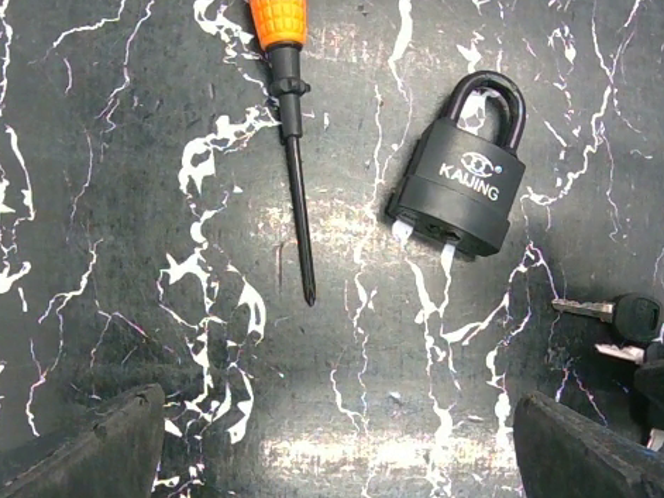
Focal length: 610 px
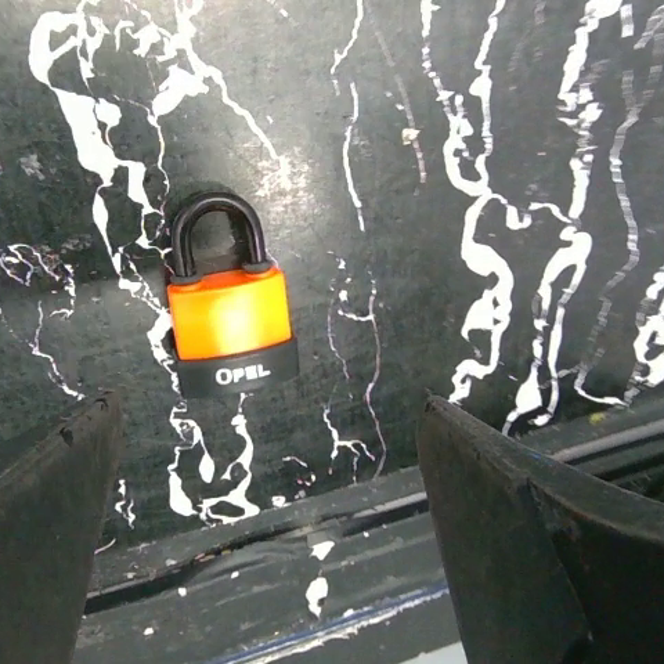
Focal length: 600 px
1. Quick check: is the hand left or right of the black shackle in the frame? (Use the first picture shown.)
left
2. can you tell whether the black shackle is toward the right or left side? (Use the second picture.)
left
